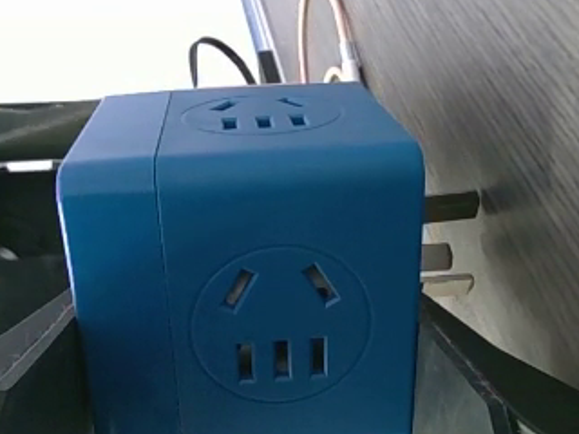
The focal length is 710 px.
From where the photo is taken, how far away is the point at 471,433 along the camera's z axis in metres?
0.096

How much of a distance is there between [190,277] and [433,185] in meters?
0.088

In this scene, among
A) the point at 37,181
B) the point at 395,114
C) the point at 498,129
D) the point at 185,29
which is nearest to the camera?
the point at 498,129

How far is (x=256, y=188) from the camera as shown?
0.112 metres

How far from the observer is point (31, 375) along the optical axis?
9.3cm

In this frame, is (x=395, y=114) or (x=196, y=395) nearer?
(x=196, y=395)

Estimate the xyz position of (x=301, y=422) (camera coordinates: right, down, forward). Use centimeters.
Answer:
(0.2, 3.7, 12.8)

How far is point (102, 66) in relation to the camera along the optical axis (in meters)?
0.751

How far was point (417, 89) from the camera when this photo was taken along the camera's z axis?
0.603 ft

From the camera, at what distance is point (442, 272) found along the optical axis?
0.176m

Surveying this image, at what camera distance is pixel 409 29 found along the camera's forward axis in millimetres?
180

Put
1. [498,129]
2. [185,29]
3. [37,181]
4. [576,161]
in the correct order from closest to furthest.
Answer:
[576,161] → [498,129] → [37,181] → [185,29]

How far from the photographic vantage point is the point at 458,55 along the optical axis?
5.87 inches

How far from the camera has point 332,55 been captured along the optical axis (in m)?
0.295

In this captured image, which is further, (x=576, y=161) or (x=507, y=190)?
(x=507, y=190)

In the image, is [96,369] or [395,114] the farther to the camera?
[395,114]

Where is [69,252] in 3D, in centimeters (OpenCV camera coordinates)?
(-3.6, 0.6, 11.3)

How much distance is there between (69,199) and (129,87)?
0.698 m

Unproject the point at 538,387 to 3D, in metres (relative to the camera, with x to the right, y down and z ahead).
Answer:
(0.032, 0.022, 0.092)

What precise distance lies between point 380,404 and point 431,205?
0.051 metres

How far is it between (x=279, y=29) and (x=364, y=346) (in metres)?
0.375

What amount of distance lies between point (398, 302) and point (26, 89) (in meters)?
0.714
